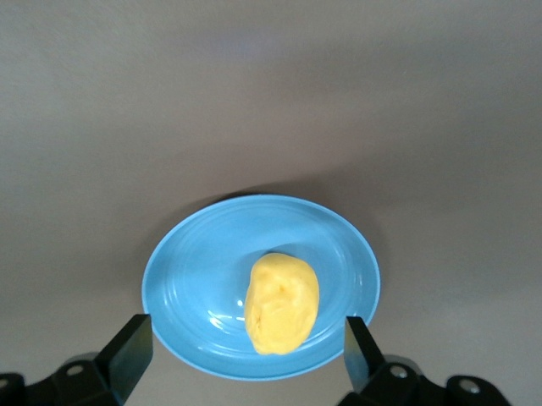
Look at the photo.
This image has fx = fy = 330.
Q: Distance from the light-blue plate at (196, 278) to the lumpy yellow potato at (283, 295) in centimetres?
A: 8.1 centimeters
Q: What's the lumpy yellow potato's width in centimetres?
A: 5.9 centimeters
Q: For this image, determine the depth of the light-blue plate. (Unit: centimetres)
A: 28.2 centimeters
